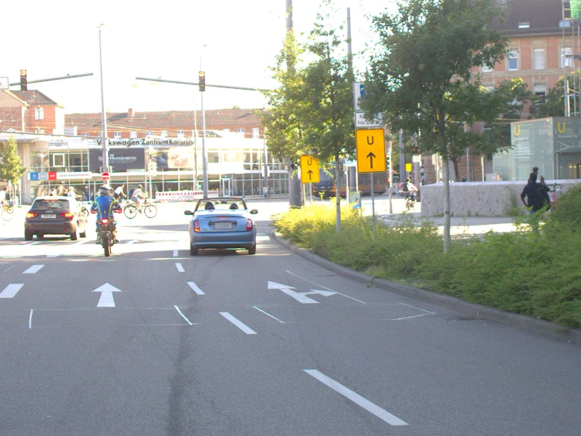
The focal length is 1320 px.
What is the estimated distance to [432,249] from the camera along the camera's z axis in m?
22.2

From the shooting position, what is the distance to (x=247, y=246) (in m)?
32.4

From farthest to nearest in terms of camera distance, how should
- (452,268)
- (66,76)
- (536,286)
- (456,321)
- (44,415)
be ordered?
(66,76) > (452,268) > (456,321) > (536,286) > (44,415)

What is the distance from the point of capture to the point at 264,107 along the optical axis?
148ft

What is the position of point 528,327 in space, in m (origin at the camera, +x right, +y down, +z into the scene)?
(2.69, 1.23, 15.04)

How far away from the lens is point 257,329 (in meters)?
15.2

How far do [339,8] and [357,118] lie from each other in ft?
9.03

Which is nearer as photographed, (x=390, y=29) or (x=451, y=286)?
(x=451, y=286)

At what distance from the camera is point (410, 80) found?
19.9 metres

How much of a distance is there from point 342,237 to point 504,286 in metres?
12.6

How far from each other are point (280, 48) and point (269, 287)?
22.6 m

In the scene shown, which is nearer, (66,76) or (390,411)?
(390,411)

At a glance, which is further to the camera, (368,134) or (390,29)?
(368,134)

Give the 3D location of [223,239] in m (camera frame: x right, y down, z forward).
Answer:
(-1.62, 0.52, 31.89)

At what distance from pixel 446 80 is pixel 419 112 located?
39.2 inches

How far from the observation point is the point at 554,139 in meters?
62.3

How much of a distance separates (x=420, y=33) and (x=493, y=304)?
18.0ft

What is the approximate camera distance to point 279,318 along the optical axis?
16567 millimetres

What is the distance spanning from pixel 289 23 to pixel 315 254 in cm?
1433

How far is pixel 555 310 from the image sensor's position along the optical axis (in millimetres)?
14812

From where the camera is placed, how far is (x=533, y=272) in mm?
15003

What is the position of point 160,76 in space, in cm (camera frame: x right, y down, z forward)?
(-509, -550, 5152)

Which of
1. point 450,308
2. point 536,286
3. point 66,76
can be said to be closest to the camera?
point 536,286
